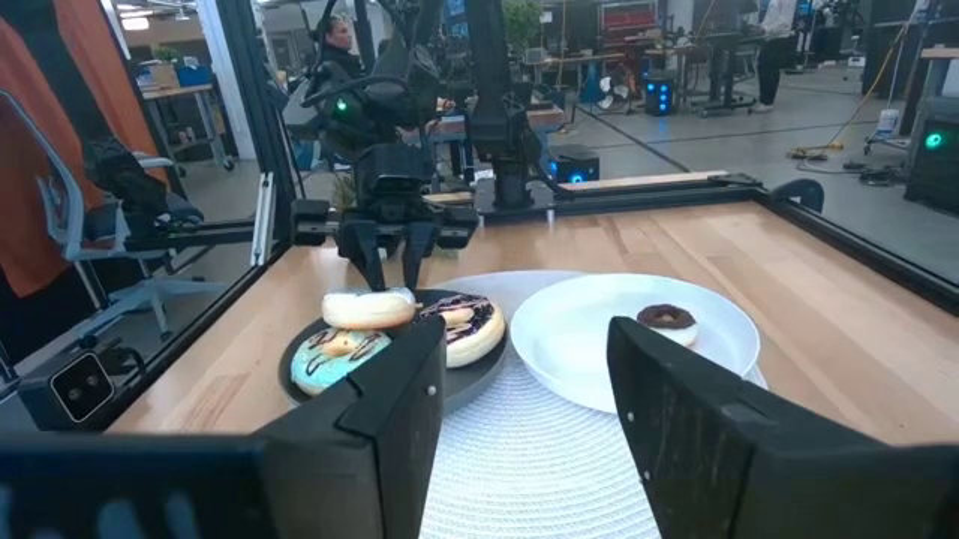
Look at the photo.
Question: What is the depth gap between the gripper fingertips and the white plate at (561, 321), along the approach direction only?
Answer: roughly 31.3 cm

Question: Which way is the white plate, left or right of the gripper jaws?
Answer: right

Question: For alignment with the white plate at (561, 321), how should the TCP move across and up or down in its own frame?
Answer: right by 6.5 cm, down by 15.1 cm

